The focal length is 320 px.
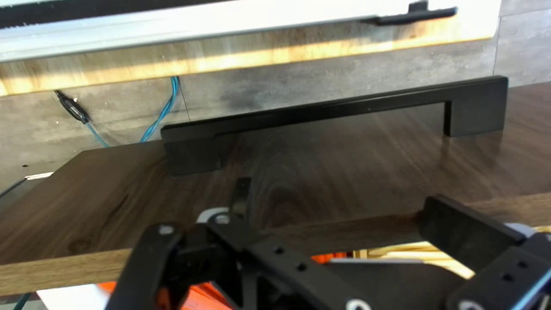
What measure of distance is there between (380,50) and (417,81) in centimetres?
82.9

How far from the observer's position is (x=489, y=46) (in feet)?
2.907

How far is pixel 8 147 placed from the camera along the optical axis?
3.278ft

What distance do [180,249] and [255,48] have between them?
0.127m

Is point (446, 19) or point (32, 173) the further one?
point (32, 173)

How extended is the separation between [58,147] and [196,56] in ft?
3.397

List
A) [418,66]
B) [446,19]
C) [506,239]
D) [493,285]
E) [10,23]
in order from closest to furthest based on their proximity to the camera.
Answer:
[493,285] < [506,239] < [10,23] < [446,19] < [418,66]

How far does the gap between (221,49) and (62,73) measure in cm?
9.8

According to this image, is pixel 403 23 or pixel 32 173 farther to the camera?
pixel 32 173

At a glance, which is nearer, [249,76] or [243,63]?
[243,63]

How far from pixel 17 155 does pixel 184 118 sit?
22.05 inches

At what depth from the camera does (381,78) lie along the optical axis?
92.0cm

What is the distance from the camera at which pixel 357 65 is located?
902 mm

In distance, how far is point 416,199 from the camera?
181 mm

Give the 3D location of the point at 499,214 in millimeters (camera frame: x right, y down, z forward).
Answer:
(123, 32, 176)

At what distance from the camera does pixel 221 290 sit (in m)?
0.112

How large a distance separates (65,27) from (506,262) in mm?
196

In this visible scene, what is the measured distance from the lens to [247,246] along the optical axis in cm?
9.4

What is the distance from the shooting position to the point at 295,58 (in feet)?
0.625

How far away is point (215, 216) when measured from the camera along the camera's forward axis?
116 millimetres

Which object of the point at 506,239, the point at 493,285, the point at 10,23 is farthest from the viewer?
the point at 10,23

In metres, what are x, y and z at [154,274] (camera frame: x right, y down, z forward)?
(-0.034, 0.033, 0.087)

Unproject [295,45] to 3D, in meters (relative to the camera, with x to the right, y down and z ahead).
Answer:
(0.010, -0.066, 0.187)
